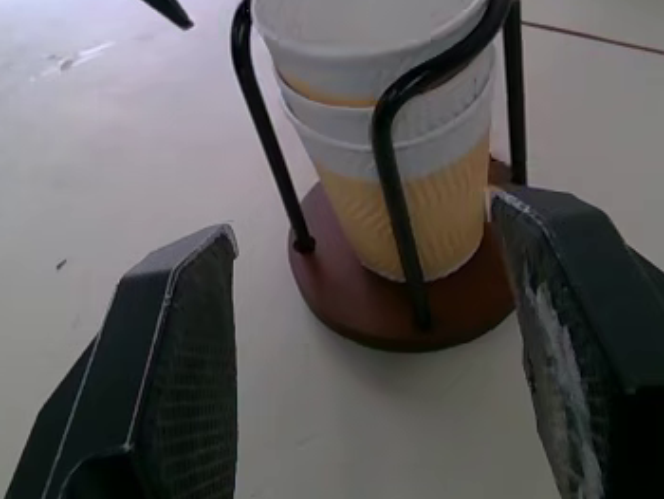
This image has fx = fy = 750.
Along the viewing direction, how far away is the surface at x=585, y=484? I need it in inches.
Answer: 2.9
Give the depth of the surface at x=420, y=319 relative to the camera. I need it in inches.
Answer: 10.8
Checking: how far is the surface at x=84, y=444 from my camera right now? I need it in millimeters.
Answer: 64
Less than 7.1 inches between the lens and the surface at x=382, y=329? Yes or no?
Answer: No.
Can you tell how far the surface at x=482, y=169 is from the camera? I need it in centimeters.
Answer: 25.3
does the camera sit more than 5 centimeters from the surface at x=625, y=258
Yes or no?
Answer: Yes.
